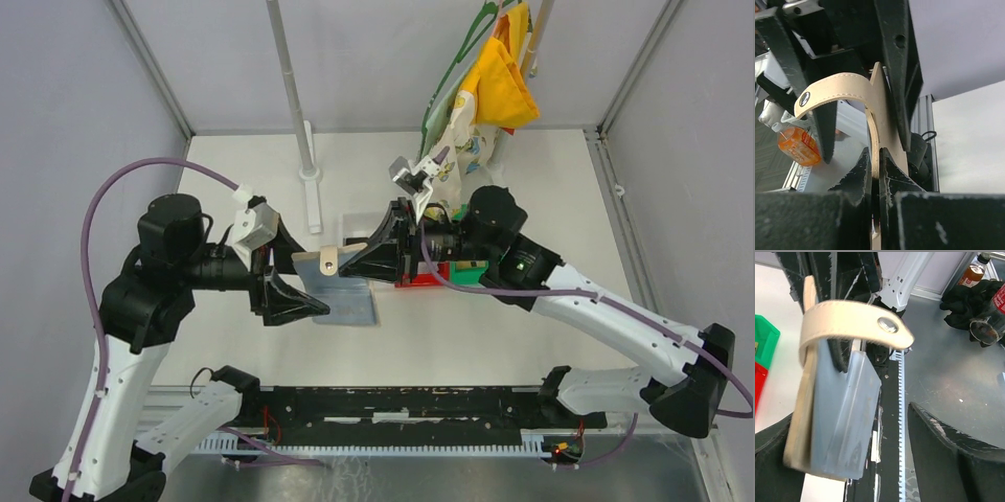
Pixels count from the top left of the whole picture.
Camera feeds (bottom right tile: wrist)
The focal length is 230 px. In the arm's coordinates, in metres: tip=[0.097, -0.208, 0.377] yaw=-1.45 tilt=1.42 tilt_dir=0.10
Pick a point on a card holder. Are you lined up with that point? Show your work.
Card holder: at (844, 403)
Going straight down, the gripper lands at: (860, 406)
Error right in the picture ≈ -0.010 m
Error up in the picture ≈ 0.002 m
Picture right, in the arm's axes = (cos(yaw), sin(yaw)) = (cos(-1.45), sin(-1.45)) = (0.121, -0.993)
Picture up, in the arm's axes = (-sin(yaw), cos(yaw)) = (0.993, 0.121)
Move = error right * picture right + error up * picture up = -0.010 * (0.121, -0.993) + 0.002 * (0.993, 0.121) = (0.001, 0.010) m
Goal = tip + move = (0.097, -0.208) + (0.001, 0.010) = (0.098, -0.198) m
Distance to move = sqrt(0.001^2 + 0.010^2) = 0.010 m
Lined up (within 0.02 m)? 0.010 < 0.02, so yes
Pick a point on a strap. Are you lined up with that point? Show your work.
Strap: at (846, 322)
Going straight down, the gripper lands at: (860, 406)
Error right in the picture ≈ -0.018 m
Error up in the picture ≈ 0.004 m
Picture right, in the arm's axes = (cos(yaw), sin(yaw)) = (cos(-1.45), sin(-1.45)) = (0.121, -0.993)
Picture up, in the arm's axes = (-sin(yaw), cos(yaw)) = (0.993, 0.121)
Move = error right * picture right + error up * picture up = -0.018 * (0.121, -0.993) + 0.004 * (0.993, 0.121) = (0.002, 0.018) m
Goal = tip + move = (0.097, -0.208) + (0.002, 0.018) = (0.099, -0.190) m
Distance to move = sqrt(0.002^2 + 0.018^2) = 0.018 m
Lined up (within 0.02 m)? 0.018 < 0.02, so yes
